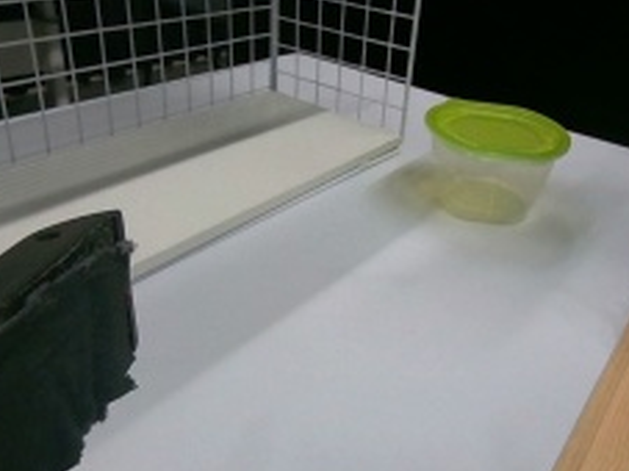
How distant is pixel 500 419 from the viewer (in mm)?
271

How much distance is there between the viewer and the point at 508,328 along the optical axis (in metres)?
0.328

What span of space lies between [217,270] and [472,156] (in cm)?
17.7

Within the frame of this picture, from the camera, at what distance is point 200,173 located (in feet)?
1.425

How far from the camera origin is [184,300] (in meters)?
0.333

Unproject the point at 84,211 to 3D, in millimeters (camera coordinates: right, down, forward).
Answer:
(-140, -15, 381)

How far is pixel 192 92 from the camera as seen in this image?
1.944 feet

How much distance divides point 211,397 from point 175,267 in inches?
4.09

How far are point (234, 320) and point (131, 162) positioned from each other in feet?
0.589

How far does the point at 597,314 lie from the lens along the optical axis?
341 millimetres

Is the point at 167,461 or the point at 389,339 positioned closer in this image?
the point at 167,461

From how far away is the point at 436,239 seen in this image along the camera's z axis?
0.403 m

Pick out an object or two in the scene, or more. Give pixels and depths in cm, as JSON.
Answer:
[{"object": "tub", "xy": [497, 156], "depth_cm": 38.1}]

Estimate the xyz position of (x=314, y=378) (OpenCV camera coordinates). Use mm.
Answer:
(1, 67, 289)

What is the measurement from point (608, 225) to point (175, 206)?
1.018 feet

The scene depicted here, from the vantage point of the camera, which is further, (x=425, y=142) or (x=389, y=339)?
(x=425, y=142)

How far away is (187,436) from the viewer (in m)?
0.257

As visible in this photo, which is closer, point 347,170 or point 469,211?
point 469,211
